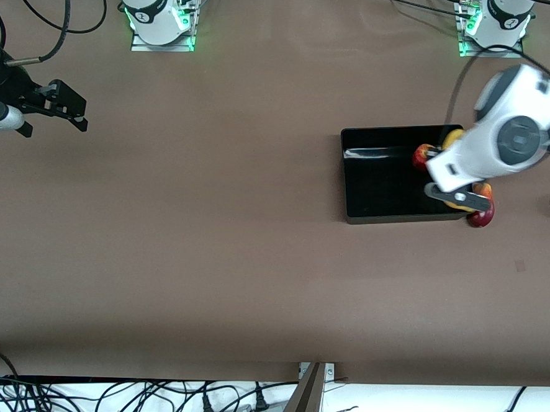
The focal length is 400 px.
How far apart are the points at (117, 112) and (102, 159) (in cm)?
14.8
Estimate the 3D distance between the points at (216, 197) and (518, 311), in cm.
83.2
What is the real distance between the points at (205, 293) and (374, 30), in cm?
91.6
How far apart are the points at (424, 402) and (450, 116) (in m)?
0.763
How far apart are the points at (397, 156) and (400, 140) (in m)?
0.044
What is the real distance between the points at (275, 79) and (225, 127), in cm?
21.6
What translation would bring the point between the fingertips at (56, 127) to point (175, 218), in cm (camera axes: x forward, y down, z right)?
41.7, 18.0, 4.5
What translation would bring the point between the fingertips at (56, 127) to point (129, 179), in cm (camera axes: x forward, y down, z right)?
45.4, 7.4, -9.7
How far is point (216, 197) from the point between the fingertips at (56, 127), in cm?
47.8
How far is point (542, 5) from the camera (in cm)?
131.5
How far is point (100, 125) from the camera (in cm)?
117.3
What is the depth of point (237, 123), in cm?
118.1
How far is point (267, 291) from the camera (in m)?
1.027
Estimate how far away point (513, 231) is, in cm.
107.7
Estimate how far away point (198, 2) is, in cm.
130.2
